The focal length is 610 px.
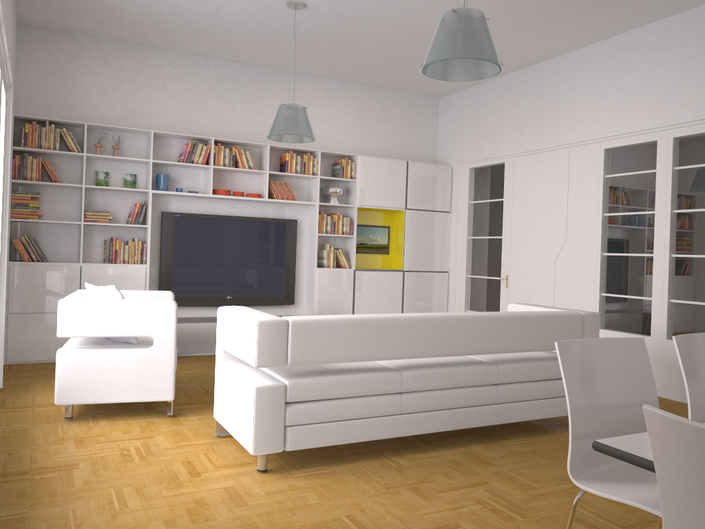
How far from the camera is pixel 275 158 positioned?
7614 millimetres

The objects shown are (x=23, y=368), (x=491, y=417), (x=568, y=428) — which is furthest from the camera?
(x=23, y=368)

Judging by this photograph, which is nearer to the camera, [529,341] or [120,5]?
[529,341]

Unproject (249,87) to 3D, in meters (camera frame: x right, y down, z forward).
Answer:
(-1.27, -2.03, 7.54)

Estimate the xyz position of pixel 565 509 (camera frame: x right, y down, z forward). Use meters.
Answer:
(1.05, 1.26, 3.00)

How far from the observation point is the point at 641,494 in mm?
1989

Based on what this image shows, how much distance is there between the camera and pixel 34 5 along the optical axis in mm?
5878

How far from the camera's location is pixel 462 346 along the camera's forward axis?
3871 mm

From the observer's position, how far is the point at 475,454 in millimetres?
3775

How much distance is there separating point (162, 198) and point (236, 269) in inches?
46.7

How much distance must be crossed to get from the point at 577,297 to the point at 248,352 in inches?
170

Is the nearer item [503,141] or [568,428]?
[568,428]

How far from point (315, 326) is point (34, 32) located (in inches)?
204

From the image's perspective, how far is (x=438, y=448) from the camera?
3885mm

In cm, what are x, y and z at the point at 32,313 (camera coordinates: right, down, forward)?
(-322, 62, 615)

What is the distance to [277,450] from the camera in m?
3.31

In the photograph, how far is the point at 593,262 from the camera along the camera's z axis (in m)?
6.32

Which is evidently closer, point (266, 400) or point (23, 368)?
point (266, 400)

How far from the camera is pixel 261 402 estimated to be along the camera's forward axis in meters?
3.26

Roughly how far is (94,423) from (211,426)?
31.2 inches

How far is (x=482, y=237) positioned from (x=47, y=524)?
246 inches

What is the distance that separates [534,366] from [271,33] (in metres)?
4.36

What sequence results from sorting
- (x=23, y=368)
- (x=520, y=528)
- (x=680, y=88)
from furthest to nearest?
(x=23, y=368) > (x=680, y=88) > (x=520, y=528)
